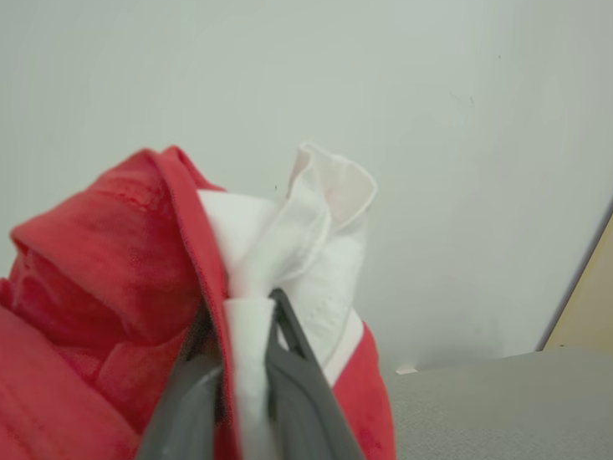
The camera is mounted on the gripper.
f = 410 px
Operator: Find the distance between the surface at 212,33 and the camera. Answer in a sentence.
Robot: The estimated depth of the surface at 212,33 from the camera is 56cm.
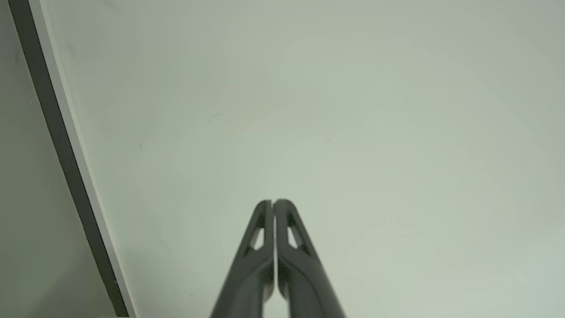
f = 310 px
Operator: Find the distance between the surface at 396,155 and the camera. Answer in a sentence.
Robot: The estimated depth of the surface at 396,155 from the camera is 67cm.
